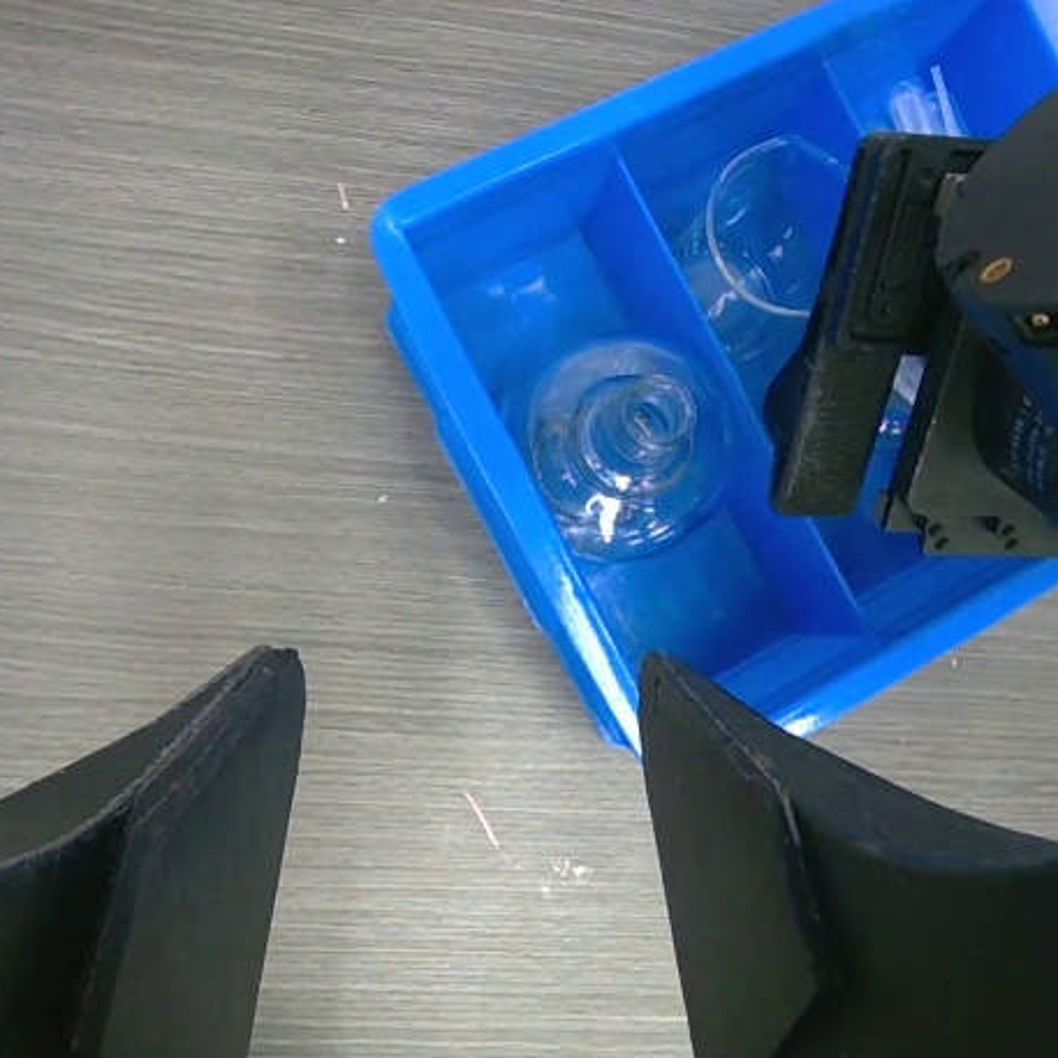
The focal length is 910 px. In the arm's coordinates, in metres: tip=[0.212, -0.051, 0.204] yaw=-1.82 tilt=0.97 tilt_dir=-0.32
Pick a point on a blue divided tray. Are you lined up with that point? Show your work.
Blue divided tray: pixel (529, 253)
Spot straight below the gripper: (421, 655)
Offset right in the image ≈ 0.039 m
Offset up in the image ≈ 0.151 m
Image right, in the arm's axes = (cos(yaw), sin(yaw)) = (cos(-1.82), sin(-1.82)) = (-0.247, -0.969)
Image up, in the arm's axes = (-sin(yaw), cos(yaw)) = (0.969, -0.247)
Move = offset right × image right + offset up × image up = 0.039 × (-0.247, -0.969) + 0.151 × (0.969, -0.247) = (0.137, -0.075) m
New position = tip + move = (0.212, -0.051) + (0.137, -0.075) = (0.349, -0.126) m
Distance to move = √(0.137² + (-0.075)²) = 0.156 m
Lined up (within 0.02 m)? 0.156 ≥ 0.02, so no
